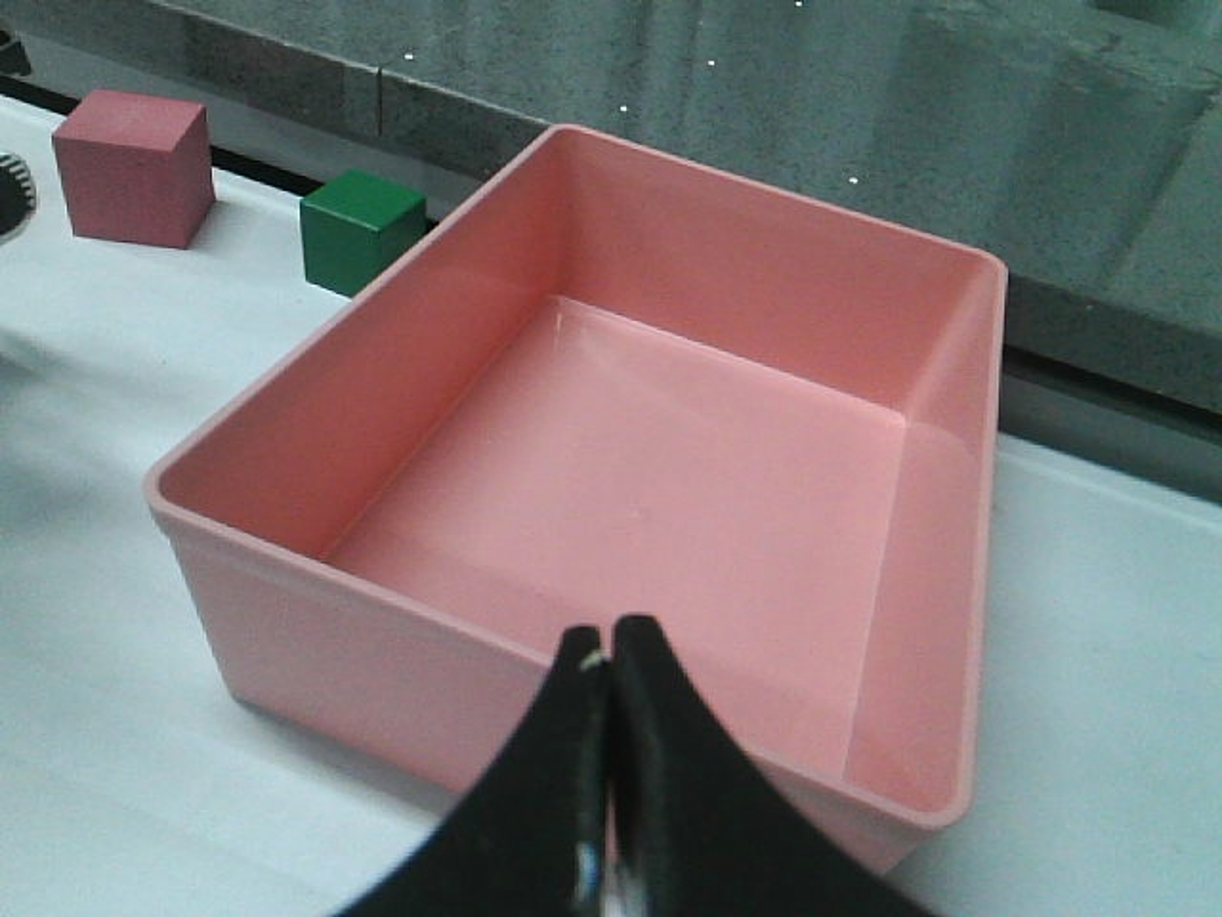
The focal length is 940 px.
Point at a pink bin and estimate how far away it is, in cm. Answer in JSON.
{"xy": [663, 386], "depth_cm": 49.8}
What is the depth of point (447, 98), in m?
0.512
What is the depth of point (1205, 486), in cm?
50.9
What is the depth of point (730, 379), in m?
0.515
